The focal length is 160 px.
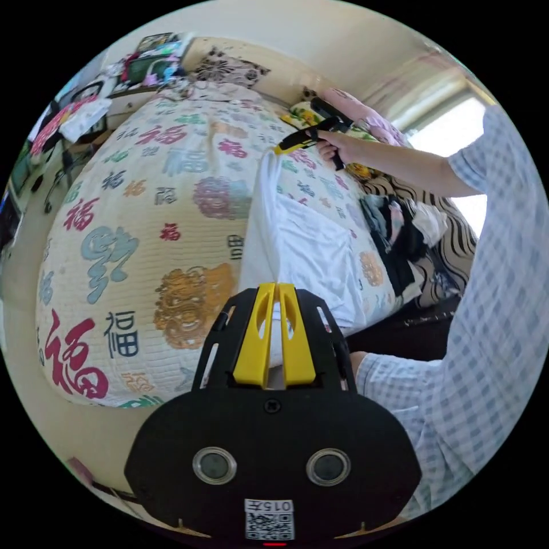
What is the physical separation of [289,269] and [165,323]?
34.5 centimetres

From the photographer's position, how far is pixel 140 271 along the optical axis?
0.29m

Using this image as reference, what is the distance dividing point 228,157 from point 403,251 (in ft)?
3.80

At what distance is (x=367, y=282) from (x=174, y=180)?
0.86 metres

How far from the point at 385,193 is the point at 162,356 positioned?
1.70 meters

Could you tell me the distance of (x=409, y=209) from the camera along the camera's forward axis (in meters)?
0.80

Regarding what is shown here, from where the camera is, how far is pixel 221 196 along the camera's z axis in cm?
45.0

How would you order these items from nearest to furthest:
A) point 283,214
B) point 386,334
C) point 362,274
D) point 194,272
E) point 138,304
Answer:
point 138,304 → point 194,272 → point 283,214 → point 362,274 → point 386,334

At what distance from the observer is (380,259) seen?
847 mm

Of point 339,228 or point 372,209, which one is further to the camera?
point 372,209

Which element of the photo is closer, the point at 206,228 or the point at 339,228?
the point at 206,228

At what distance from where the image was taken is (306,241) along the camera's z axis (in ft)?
1.77

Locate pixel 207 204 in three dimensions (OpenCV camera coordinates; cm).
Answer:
(-20.5, -22.5, 41.8)

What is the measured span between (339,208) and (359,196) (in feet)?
1.74

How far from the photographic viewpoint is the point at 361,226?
84.7cm

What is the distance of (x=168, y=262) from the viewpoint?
0.33 meters

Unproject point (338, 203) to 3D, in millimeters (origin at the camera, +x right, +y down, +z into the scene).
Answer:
(340, -423, 790)

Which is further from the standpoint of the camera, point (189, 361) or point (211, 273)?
point (211, 273)

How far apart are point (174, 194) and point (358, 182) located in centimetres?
151.1

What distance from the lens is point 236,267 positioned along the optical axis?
40.6 centimetres

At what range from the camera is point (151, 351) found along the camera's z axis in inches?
9.85

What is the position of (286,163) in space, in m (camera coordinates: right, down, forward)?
(0.051, -0.593, 0.686)

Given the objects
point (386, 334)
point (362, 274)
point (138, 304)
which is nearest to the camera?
point (138, 304)
